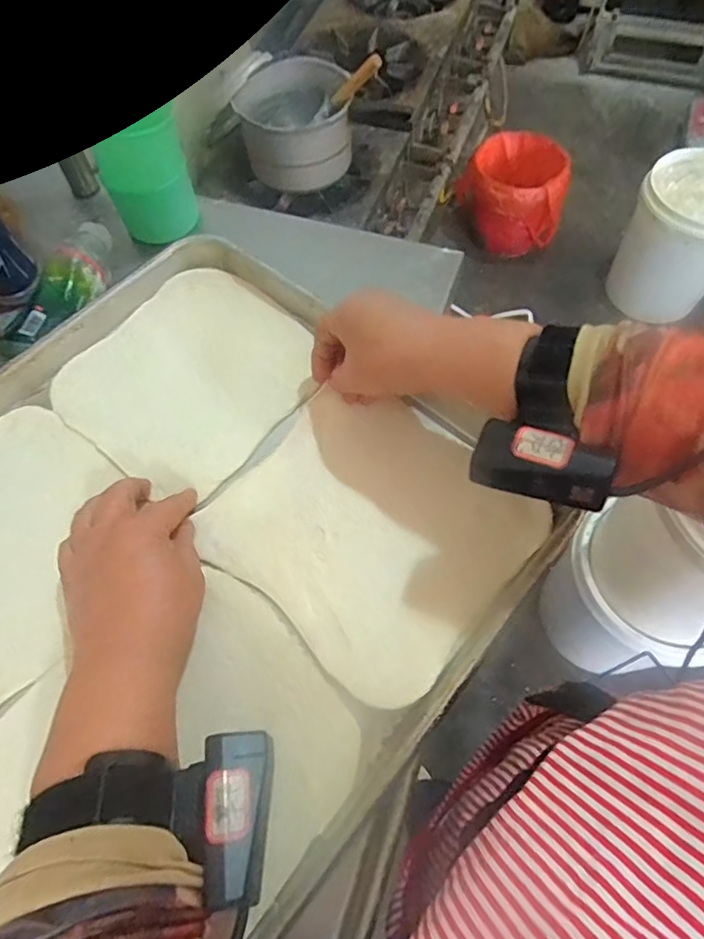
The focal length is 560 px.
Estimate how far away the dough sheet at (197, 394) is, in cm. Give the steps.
Opposite edges: (264, 295), (111, 461)
Real size ~ 18.3 cm
Size in the image = sqrt((264 - 111)**2 + (461 - 295)**2) = 226 px
Distance = focal length * real size / size in the image = 560 * 18.3 / 226 = 45.3 cm
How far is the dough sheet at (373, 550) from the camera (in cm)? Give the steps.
Opposite edges: (253, 449), (474, 624)
Real size ~ 19.7 cm
Size in the image = sqrt((474 - 253)**2 + (624 - 449)**2) = 282 px
Distance = focal length * real size / size in the image = 560 * 19.7 / 282 = 39.1 cm
